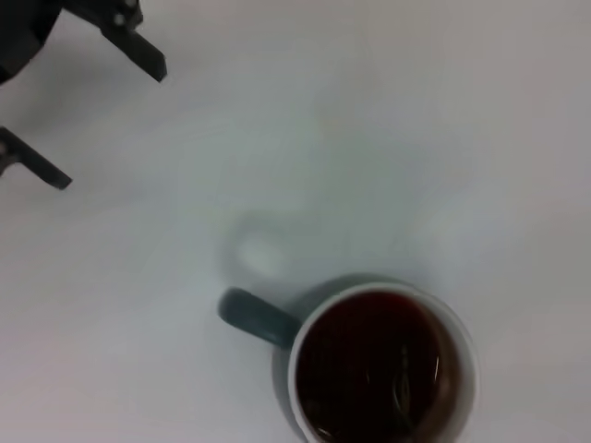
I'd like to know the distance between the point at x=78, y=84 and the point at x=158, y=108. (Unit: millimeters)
Around 48 mm.
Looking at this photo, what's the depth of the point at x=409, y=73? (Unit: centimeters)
It's 33.9 cm away.
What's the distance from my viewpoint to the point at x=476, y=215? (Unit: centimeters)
The point at x=476, y=215 sits about 32.8 cm away.
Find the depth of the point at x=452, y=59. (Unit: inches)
Roughly 13.5 in.
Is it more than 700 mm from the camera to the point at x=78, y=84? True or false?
false
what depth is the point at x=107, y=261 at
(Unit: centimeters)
The point at x=107, y=261 sits about 31.4 cm away.
